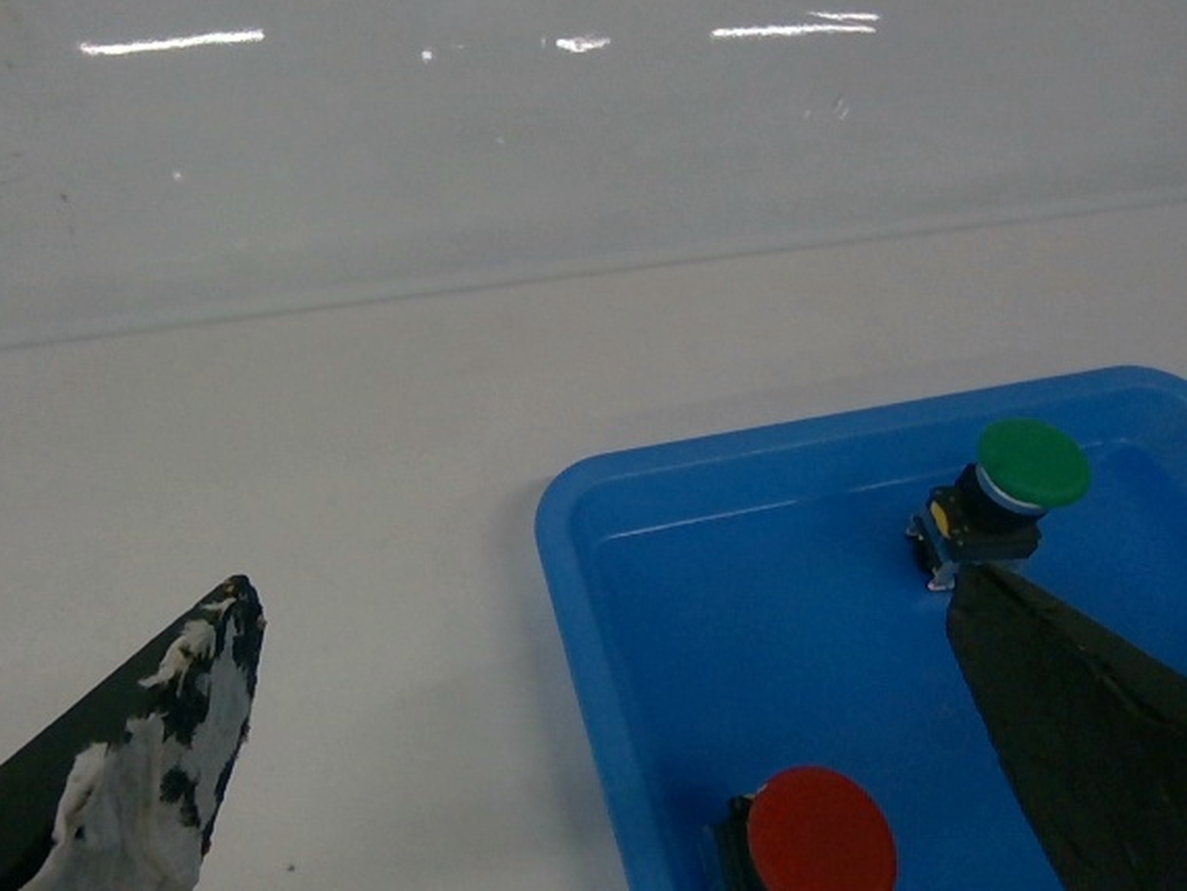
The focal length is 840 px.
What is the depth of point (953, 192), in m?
0.532
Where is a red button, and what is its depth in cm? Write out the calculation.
Location: (820, 838)
Opposite edges: (748, 828), (889, 828)
Apparent size = 889 − 748 = 141 px
Real size ≈ 3.7 cm
Depth = focal length × real size / apparent size = 840 × 3.7 / 141 = 22.0 cm
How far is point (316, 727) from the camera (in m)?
0.305
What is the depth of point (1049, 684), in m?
0.085
